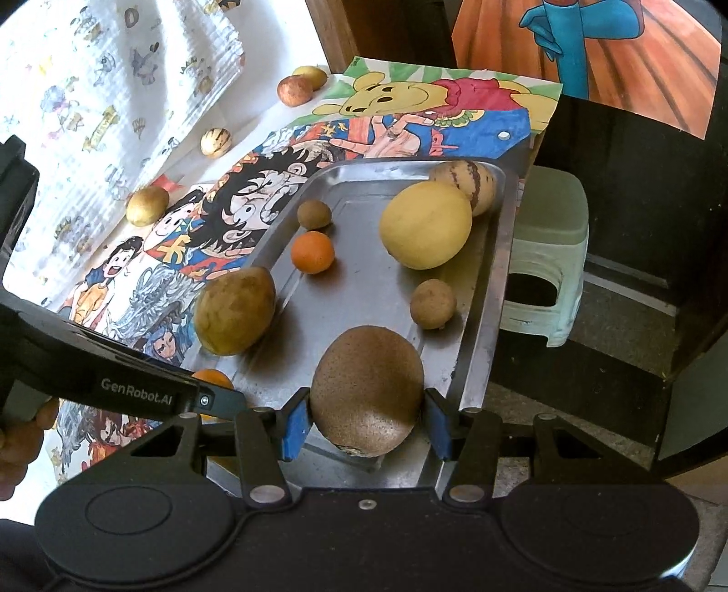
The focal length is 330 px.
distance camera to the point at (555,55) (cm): 46.0
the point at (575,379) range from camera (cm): 73.8
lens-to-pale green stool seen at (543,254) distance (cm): 60.5
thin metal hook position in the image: no thin metal hook in view
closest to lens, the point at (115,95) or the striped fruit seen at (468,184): striped fruit seen at (468,184)
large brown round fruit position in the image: (367,389)
